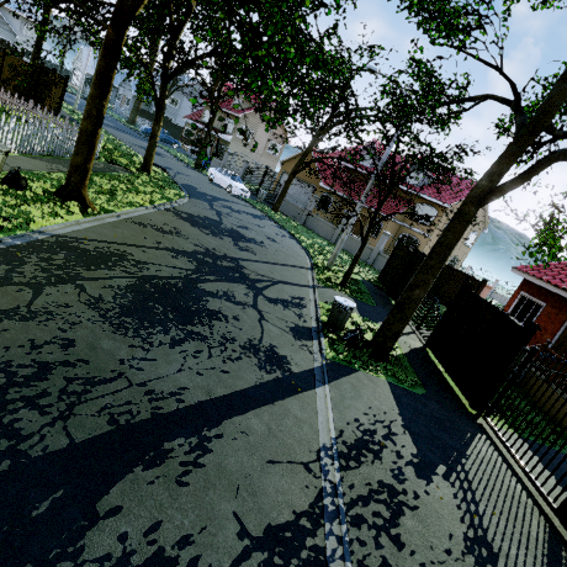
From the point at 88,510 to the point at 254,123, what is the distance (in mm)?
49110

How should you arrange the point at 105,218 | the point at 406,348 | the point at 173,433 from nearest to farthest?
1. the point at 173,433
2. the point at 105,218
3. the point at 406,348

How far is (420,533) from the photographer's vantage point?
16.9 feet

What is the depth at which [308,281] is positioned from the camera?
15783 millimetres

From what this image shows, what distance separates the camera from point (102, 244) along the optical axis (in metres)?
9.76

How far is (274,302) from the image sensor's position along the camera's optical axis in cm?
1143

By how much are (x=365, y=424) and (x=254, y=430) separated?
2498 mm

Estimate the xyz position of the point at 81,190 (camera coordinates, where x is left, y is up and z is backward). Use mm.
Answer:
(5838, 2677, -11516)

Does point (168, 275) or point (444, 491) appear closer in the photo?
point (444, 491)

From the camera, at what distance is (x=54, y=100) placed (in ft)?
83.0

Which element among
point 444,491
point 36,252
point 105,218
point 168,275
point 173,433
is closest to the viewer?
point 173,433

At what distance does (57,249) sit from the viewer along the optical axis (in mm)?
8401

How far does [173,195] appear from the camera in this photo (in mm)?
19397

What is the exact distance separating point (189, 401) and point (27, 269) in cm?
405

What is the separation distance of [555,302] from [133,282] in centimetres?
1689

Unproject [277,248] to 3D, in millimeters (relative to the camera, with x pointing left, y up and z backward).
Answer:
(271, 1667, -19110)

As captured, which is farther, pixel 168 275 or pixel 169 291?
pixel 168 275

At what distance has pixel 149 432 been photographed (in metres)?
4.79

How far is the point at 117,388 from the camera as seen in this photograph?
17.2 feet

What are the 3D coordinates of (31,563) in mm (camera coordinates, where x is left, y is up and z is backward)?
(1976, -2201, -3002)

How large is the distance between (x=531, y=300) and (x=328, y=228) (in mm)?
15385

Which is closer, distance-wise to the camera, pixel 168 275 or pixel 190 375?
pixel 190 375

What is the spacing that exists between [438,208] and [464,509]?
108 ft
